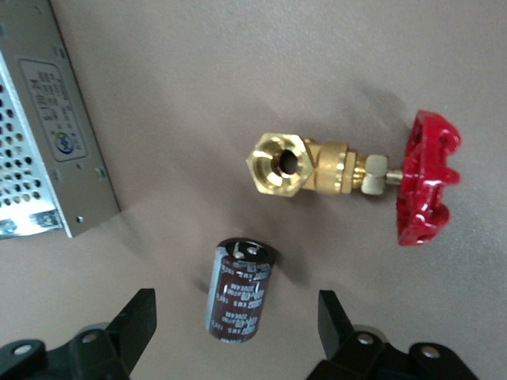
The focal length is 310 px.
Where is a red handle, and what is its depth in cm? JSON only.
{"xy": [433, 140], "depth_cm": 10.1}
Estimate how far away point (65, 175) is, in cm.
14.6
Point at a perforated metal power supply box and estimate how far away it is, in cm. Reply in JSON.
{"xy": [55, 185], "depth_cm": 14.0}
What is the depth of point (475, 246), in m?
0.147
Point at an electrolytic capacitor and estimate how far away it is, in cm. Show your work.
Position in the image: (243, 260)
Opposite edges: (223, 341), (249, 239)
Size in pixels = √((249 - 223)² + (341 - 239)²) = 105 px
Actual size ≈ 5.4 cm
Depth = focal length × actual size / size in pixels = 310 × 5.4 / 105 = 15.9 cm
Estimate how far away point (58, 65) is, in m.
0.154
